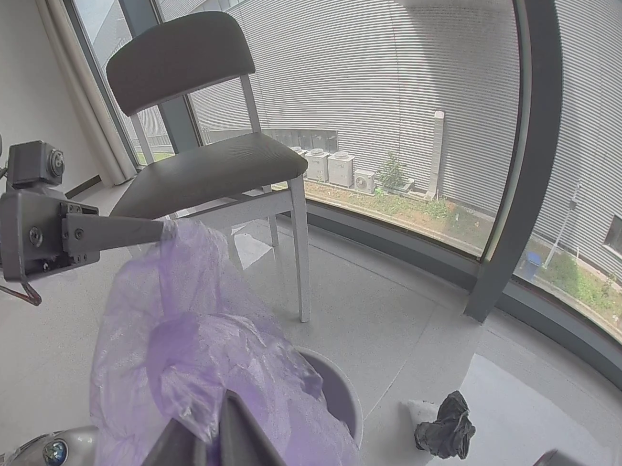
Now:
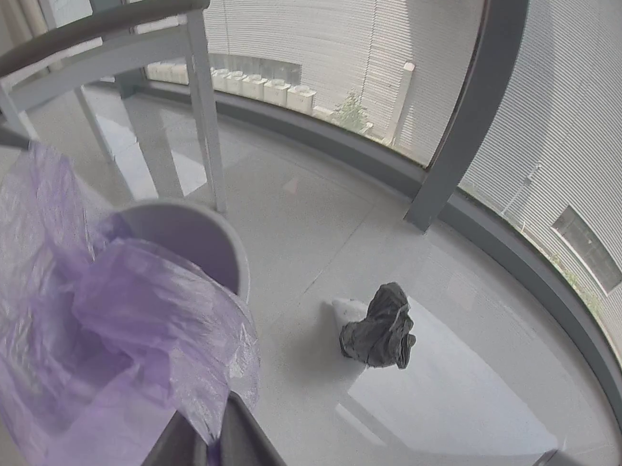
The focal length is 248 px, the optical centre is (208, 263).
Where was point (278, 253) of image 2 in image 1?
[359, 361]
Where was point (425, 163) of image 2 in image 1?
[478, 254]
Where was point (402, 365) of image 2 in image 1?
[463, 456]
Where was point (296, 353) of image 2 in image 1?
[379, 449]
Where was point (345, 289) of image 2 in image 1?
[418, 389]
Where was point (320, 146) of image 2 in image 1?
[383, 248]
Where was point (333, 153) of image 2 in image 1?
[395, 254]
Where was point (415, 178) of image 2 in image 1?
[471, 272]
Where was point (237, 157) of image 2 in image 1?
[310, 263]
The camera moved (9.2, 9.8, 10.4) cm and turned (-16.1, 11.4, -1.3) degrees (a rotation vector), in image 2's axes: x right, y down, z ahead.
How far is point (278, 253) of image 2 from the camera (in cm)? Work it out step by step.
In image 1: (359, 361)
Lens distortion: too large to triangulate
Estimated depth: about 49.2 cm
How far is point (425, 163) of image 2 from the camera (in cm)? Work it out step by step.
In image 1: (478, 254)
Lens distortion: too large to triangulate
Estimated depth: about 48.4 cm
